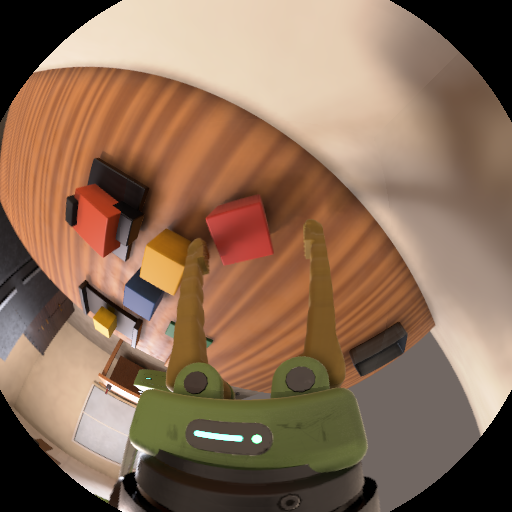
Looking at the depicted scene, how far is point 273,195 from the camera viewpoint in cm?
18.1

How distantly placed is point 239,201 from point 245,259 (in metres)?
0.059

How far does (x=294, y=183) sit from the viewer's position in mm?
174

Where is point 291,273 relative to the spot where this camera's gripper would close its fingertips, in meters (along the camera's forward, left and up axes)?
(0.057, -0.049, -0.040)

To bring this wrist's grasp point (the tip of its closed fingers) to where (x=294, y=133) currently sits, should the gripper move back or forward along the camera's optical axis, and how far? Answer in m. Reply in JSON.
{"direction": "back", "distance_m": 0.044}

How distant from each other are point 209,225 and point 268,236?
52 mm

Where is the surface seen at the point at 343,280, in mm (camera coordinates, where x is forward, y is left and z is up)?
(236, -131, -37)

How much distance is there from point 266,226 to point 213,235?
0.155 feet

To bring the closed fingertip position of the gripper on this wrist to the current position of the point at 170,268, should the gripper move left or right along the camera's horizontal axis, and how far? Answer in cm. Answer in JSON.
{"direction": "left", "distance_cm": 8.8}

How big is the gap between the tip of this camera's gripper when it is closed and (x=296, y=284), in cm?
10.5

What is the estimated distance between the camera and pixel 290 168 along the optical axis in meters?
0.166

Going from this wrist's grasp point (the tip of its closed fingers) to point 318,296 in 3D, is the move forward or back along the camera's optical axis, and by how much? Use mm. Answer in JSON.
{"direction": "back", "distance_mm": 95}

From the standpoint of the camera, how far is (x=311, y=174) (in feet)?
0.553

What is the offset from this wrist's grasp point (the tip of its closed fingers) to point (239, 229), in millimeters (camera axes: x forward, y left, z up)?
(-25, 13, 6)

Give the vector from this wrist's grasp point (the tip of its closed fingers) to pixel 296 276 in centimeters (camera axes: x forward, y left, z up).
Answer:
(5.9, -5.6, -4.5)

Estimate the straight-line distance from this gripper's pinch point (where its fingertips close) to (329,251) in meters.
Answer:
0.106

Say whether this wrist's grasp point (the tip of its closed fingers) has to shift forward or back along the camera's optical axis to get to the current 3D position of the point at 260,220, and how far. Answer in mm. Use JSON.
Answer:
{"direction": "back", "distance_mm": 29}

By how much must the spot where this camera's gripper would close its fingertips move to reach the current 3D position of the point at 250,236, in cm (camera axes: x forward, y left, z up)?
(-2.2, 0.3, 0.0)

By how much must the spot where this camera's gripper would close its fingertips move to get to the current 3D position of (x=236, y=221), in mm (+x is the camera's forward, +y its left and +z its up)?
(-29, 15, 12)

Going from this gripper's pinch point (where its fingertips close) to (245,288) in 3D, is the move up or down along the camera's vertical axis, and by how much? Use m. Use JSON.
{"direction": "down", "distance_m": 0.063}
